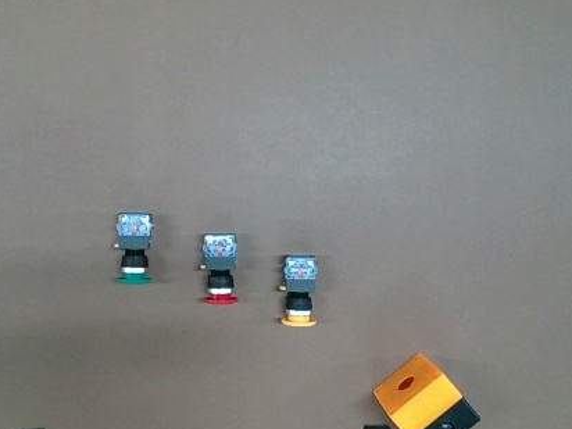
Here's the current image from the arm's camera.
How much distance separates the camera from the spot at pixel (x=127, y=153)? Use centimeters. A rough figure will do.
59 centimeters.
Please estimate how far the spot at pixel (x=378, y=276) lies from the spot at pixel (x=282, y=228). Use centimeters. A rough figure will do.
12 centimeters.
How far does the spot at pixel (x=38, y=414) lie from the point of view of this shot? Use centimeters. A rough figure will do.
60 centimeters.
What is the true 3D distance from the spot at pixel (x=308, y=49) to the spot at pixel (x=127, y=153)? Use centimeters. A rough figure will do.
23 centimeters.
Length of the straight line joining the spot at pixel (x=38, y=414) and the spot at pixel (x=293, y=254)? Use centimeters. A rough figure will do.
35 centimeters.
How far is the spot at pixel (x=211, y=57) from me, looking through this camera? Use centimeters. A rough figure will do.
59 centimeters.
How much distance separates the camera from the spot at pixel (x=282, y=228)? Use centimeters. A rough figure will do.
61 centimeters.
